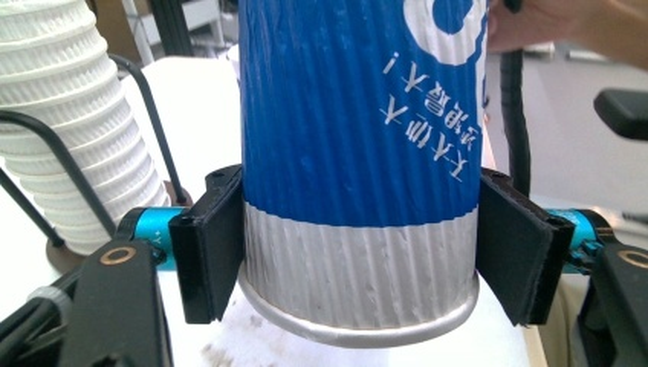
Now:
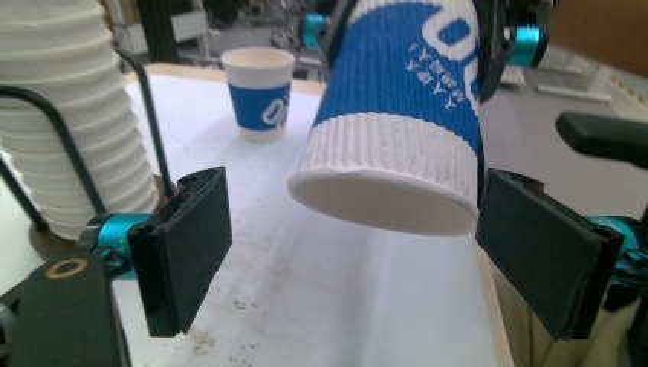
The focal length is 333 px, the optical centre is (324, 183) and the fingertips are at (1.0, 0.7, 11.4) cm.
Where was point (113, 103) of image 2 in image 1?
[115, 115]
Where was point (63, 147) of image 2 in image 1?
[65, 168]
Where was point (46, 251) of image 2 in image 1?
[63, 267]
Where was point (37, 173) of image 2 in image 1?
[44, 194]
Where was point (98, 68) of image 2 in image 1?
[94, 81]
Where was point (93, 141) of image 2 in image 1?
[97, 159]
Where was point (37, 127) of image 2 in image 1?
[36, 149]
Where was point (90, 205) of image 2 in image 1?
[99, 222]
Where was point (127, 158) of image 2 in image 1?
[134, 171]
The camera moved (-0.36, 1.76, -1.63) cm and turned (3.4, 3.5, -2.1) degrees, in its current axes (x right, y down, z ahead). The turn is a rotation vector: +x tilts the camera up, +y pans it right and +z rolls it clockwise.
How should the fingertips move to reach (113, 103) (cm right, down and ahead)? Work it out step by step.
Same point in image 1: (115, 115)
Lens distortion: small
Corrected for the turn = (115, 115) rotated by (-3.4, -3.5, 2.1) degrees = (90, 125)
Disparity in x = 90 - 113 = -23 px
Pixels from centre = 90 - 324 = -234 px
Depth = (focal length * move right - pixels from centre * move ahead) / disparity = (333 * (-0.36) - (-234) * (-1.63)) / (-23) = (-119.88 - 381.42) / (-23) = -501.3 / (-23) = 21.8 cm
Right of the camera = (x - centre x) * depth / focal length = (113 - 324) * 21.8 / 333 = -13.8 cm
Down from the camera = (y - centre y) * depth / focal length = (103 - 183) * 21.8 / 333 = -5.2 cm
From the fingertips = (right, down, depth) - fingertips = (-13.8, -5.2, 21.8) - (1.0, 0.7, 11.4) = (-14.8, -5.9, 10.4) cm
Between the fingers? no
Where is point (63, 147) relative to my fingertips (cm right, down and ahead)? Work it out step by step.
Same point in image 1: (65, 168)
Lens distortion: small
Corrected for the turn = (65, 168) rotated by (-3.4, -3.5, 2.1) degrees = (32, 177)
Disparity in x = 32 - 63 = -31 px
Pixels from centre = 32 - 324 = -292 px
Depth = (focal length * move right - pixels from centre * move ahead) / disparity = (333 * (-0.36) - (-292) * (-1.63)) / (-31) = (-119.88 - 475.96) / (-31) = -595.84 / (-31) = 19.2 cm
Right of the camera: about -15.2 cm
Down from the camera: about -2.1 cm
From the fingertips = (right, down, depth) - fingertips = (-15.2, -2.1, 19.2) - (1.0, 0.7, 11.4) = (-16.2, -2.8, 7.8) cm
Between the fingers? no
